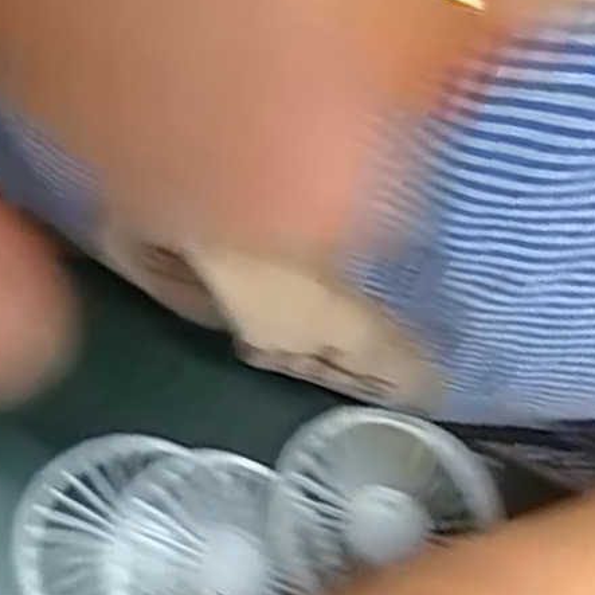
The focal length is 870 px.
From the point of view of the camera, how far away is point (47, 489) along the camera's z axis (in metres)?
0.302

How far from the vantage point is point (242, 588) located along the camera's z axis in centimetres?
29.9

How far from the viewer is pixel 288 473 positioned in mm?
317

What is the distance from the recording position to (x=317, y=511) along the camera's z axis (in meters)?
0.323

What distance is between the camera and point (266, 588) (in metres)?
0.302

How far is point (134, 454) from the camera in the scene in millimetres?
321

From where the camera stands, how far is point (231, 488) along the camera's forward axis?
31.7cm
